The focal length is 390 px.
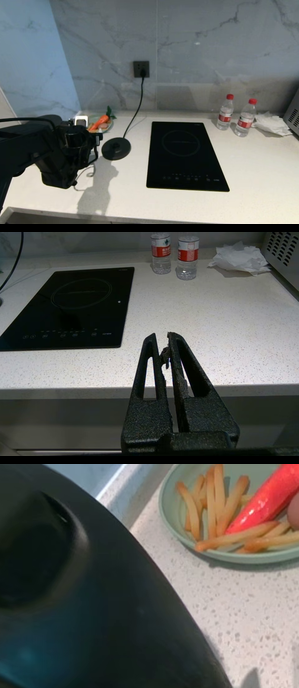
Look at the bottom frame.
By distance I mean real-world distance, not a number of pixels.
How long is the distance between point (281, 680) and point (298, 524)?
129 millimetres

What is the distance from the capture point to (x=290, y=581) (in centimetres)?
29.1

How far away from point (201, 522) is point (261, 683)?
16.7 cm

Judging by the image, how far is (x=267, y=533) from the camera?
1.035ft

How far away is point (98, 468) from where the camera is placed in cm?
38.2

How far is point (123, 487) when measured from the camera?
0.388 metres

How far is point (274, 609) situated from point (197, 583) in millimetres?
72

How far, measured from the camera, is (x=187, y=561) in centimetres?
34.2

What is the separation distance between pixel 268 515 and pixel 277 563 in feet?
0.145

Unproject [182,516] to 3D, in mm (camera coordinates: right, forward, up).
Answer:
(32, 368, 56)

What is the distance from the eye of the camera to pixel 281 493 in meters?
0.320

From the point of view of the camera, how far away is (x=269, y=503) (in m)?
0.321

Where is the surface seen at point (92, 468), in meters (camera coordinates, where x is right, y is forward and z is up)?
(-0.049, 0.374, 0.098)

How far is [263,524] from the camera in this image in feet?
1.046

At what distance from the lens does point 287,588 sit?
0.287 meters

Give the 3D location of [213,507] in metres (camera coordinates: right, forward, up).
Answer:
(0.060, 0.356, 0.064)
